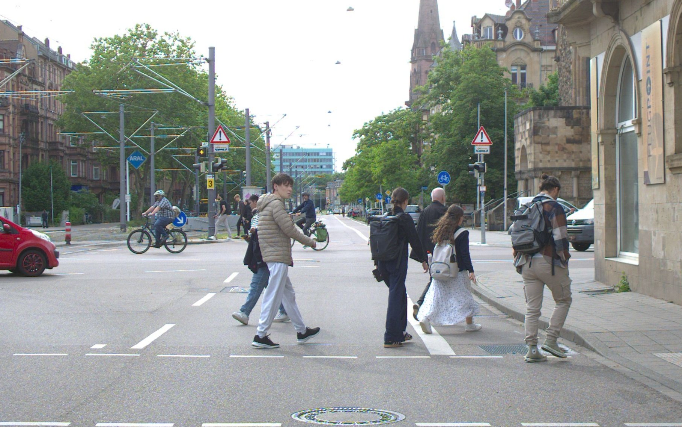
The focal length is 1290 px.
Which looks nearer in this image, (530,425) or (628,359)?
(530,425)

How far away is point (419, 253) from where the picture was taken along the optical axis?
1337 cm

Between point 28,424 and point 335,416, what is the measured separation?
208cm

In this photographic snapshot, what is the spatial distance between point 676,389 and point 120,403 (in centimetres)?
444

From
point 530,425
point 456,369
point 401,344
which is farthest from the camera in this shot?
point 401,344

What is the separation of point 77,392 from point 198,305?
9.17m

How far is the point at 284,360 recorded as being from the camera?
1222cm

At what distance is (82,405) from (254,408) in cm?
125

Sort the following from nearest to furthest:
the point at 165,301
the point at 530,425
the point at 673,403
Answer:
1. the point at 530,425
2. the point at 673,403
3. the point at 165,301

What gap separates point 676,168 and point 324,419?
980 cm

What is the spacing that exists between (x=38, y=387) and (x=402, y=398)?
9.49 ft

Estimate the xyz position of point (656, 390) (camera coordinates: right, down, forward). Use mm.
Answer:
(2519, 1401, 10279)

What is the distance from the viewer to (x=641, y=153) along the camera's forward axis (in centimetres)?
2125

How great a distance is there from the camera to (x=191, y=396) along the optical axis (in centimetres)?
987

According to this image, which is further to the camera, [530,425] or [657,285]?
[657,285]

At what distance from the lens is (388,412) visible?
9132 mm

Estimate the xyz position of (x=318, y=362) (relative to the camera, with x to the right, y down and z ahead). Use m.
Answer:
(-0.21, 1.40, 12.11)

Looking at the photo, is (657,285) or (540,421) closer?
(540,421)

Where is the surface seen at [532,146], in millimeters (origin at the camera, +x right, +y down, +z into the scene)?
(11395, -3950, 76609)

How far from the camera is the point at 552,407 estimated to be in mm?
9251

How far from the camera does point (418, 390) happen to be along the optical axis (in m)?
10.2

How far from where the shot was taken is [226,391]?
10123mm

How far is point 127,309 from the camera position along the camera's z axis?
59.7ft
